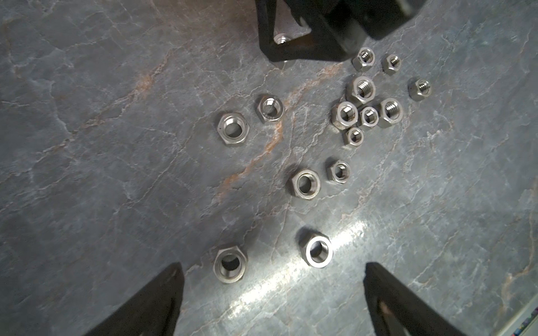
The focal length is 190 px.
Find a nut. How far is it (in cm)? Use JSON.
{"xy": [232, 128], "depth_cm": 16.2}
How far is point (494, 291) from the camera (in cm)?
19.4
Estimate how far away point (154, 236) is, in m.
0.143
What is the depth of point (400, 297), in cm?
6.9
